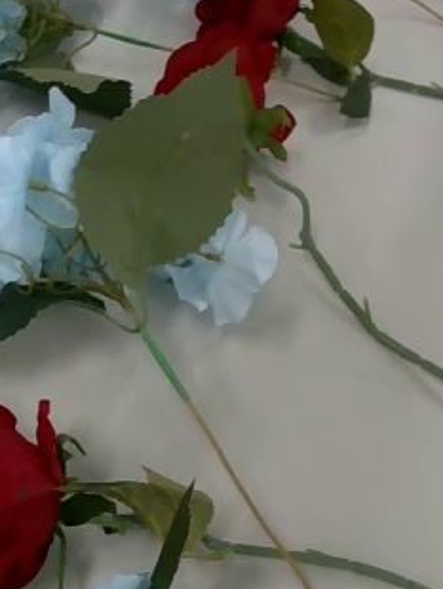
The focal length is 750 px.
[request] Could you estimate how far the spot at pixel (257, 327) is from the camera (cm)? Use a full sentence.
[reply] The camera is separated from the spot at pixel (257, 327) by 44.9 centimetres.
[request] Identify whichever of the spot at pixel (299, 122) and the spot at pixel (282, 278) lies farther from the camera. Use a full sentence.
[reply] Of the spot at pixel (299, 122) and the spot at pixel (282, 278), the more distant from the viewpoint is the spot at pixel (299, 122).
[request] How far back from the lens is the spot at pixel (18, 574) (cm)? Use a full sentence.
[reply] Along the camera's viewing axis, the spot at pixel (18, 574) is 29.1 centimetres out.
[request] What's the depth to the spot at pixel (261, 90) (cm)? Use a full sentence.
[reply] The estimated depth of the spot at pixel (261, 90) from the camera is 49.2 centimetres.
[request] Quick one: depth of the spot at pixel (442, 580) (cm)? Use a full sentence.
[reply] The scene depth at the spot at pixel (442, 580) is 38.4 centimetres.
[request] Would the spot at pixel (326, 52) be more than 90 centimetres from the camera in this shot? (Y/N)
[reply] N
